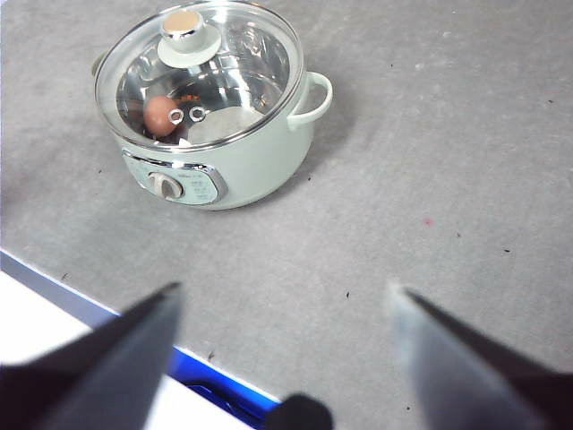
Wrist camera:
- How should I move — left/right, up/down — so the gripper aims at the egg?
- Jog 0.163 meters left and 0.005 meters up.
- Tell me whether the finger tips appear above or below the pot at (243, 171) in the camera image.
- The finger tips appear below the pot at (243, 171) in the camera image.
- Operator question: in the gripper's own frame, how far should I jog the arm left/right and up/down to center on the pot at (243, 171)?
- Shift 0.055 meters left and 0.044 meters down.
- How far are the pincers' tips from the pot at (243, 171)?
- 0.330 meters away.
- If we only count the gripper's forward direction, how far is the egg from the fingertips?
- I'd say 0.399 meters.
